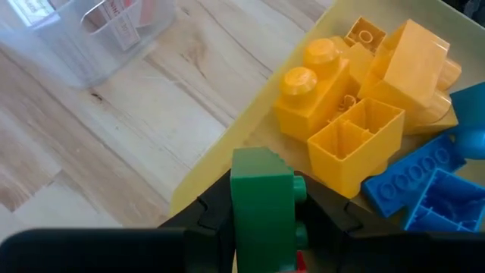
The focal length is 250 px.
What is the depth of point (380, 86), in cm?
17.5
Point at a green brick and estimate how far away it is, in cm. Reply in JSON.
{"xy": [267, 189], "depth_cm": 7.4}
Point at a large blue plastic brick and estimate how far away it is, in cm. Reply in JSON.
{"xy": [388, 189], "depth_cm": 20.3}
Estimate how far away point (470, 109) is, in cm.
19.9
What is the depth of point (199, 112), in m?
0.218
